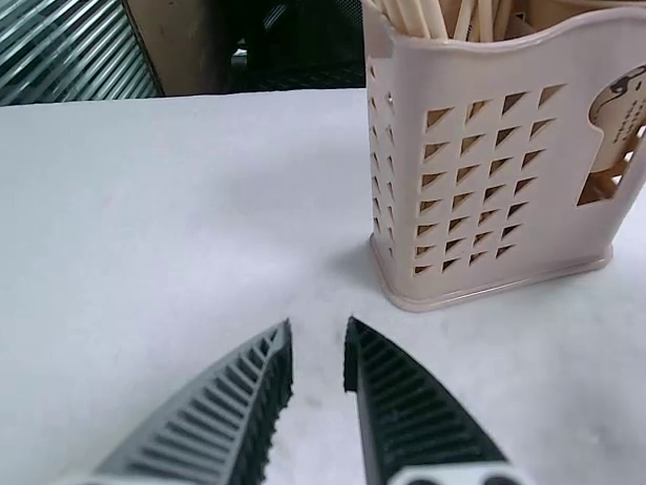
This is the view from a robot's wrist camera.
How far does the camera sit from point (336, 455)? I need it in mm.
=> That's 219 millimetres.
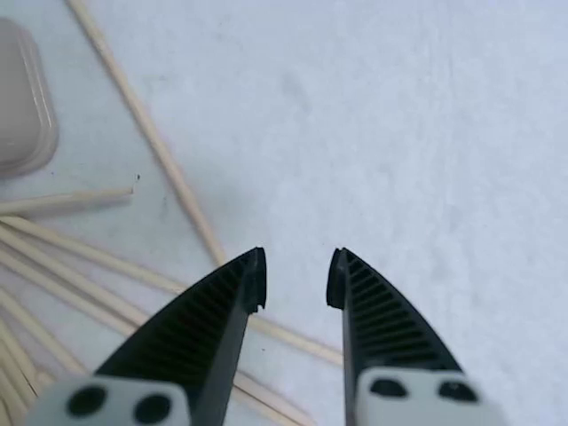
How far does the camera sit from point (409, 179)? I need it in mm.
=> That's 185 millimetres.
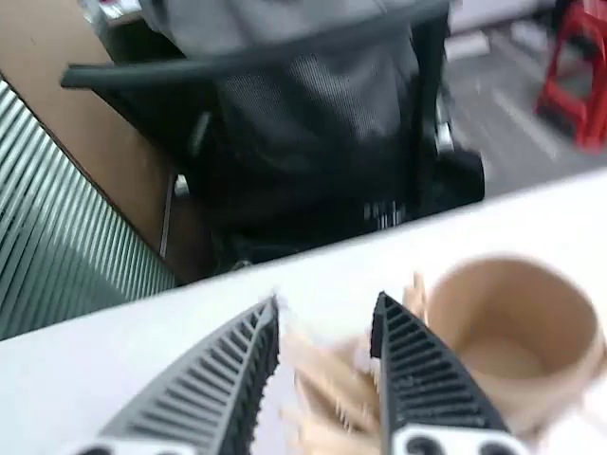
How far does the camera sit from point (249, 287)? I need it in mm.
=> That's 466 millimetres.
